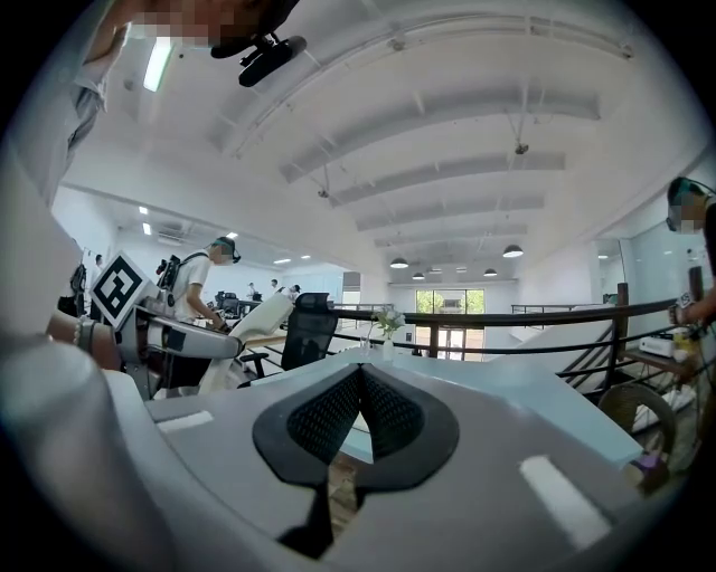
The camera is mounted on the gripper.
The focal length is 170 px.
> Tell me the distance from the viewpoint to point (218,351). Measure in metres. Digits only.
0.14
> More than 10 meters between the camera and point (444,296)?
No.
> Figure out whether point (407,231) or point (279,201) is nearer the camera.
point (279,201)
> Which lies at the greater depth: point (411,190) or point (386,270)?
point (386,270)
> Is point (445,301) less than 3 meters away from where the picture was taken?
No.
